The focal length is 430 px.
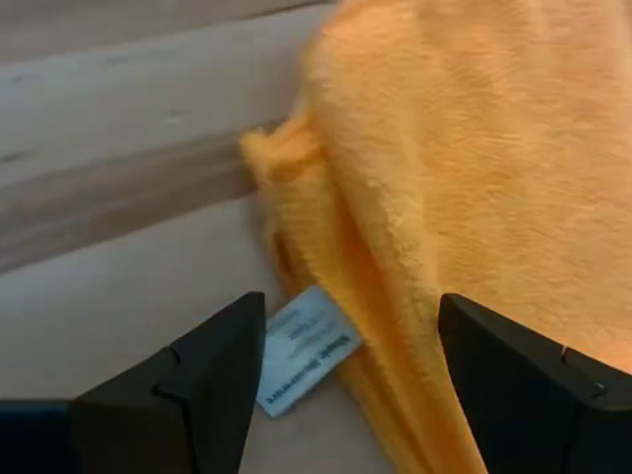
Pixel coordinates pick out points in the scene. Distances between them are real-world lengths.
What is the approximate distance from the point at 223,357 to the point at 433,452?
0.072 meters

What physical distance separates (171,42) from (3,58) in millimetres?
35

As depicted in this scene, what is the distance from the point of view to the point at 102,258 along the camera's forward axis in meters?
0.096

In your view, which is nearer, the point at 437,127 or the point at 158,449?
the point at 158,449

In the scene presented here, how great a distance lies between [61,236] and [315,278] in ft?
0.193

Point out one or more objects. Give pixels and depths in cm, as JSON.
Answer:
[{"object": "white label", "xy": [307, 348], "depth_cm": 10.8}]

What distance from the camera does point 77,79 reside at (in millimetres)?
96

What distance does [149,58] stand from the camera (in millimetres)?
101

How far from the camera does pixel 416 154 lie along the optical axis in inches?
4.65

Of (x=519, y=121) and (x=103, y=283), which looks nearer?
(x=103, y=283)

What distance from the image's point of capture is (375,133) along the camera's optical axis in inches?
4.32

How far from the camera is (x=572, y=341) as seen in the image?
0.132 m

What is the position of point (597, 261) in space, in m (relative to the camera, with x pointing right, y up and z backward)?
(0.092, -0.008, -0.138)

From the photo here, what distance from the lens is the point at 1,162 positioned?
0.091m

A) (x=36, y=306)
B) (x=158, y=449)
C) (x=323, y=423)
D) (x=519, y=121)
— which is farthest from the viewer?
(x=519, y=121)

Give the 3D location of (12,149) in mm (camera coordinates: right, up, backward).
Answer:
(-65, 19, -91)

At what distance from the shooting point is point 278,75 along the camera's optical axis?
111 mm

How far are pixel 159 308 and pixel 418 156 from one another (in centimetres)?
7.8
